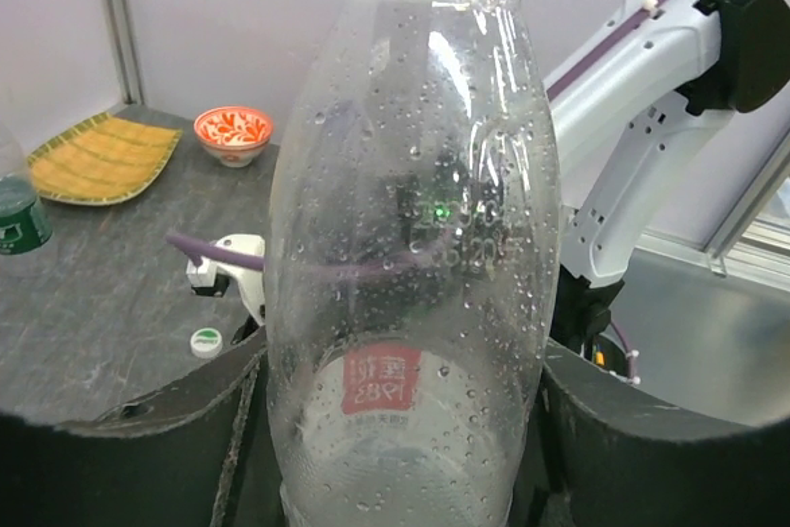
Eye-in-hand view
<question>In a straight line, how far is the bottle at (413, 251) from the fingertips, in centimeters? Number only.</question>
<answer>7.6</answer>
